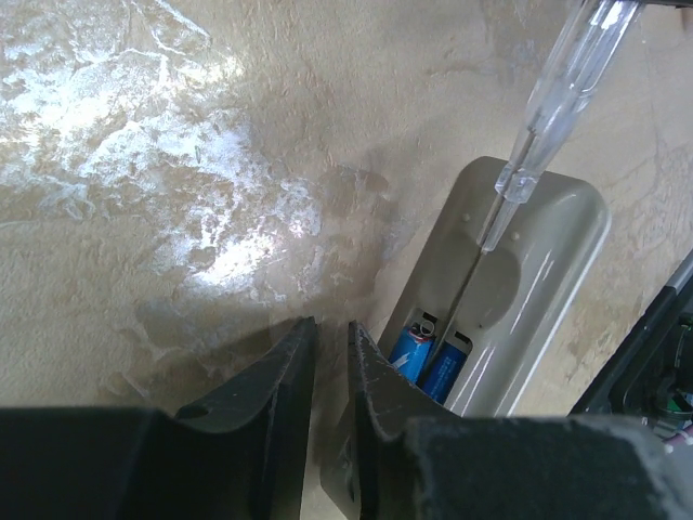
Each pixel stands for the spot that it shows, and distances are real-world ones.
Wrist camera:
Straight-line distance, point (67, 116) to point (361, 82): 93 mm.
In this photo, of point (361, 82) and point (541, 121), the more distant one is point (361, 82).
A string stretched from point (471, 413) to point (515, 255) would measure 48 mm.
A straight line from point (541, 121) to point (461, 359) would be 68 mm long.
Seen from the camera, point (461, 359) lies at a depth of 124 mm.
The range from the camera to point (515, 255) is 116 mm.
